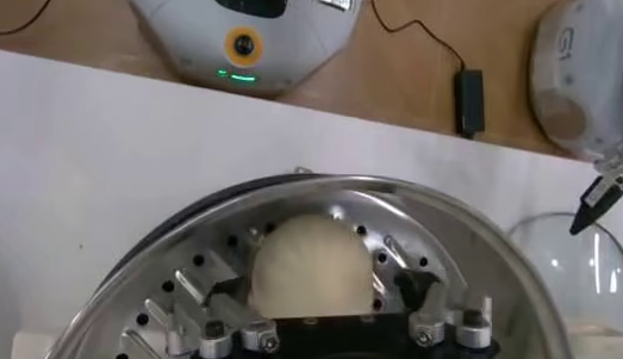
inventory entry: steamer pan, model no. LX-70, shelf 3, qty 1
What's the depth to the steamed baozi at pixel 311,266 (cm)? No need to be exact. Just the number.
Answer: 20
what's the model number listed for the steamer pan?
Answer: it's LX-70
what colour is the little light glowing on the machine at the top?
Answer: the little light is green.
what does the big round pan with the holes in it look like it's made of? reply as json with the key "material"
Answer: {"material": "metal"}
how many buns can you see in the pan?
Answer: there's just one bun.
